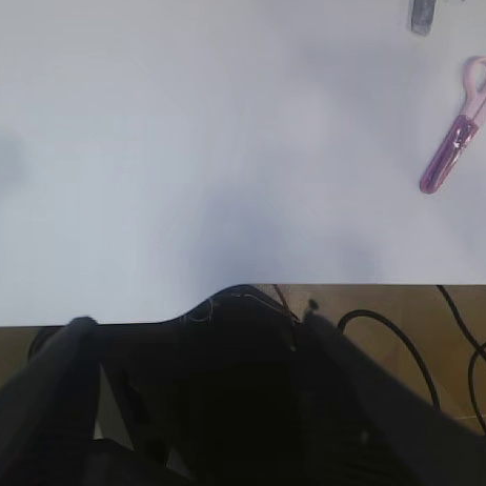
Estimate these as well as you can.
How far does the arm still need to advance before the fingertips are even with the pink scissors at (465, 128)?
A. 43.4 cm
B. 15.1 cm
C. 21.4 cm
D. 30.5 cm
D
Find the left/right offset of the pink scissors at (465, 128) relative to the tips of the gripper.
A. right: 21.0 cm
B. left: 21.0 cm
A
